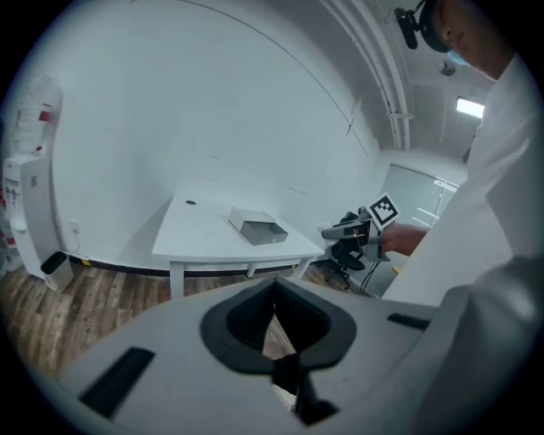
Operator: how far between the spot at x=339, y=157 and the spot at x=337, y=135
(Unit: m)
Robot: The distance is about 0.266 meters.
Operator: What's the depth of the spot at x=297, y=298 in this frame (m)?
Robot: Looks like 0.078 meters.
Operator: Depth estimate for the spot at x=350, y=225, please. (Unit: m)
Robot: That's 0.283 meters.
Operator: Compare the spot at x=188, y=256 with the spot at x=337, y=135: which one is closer to the camera?
Robot: That's the spot at x=188, y=256.
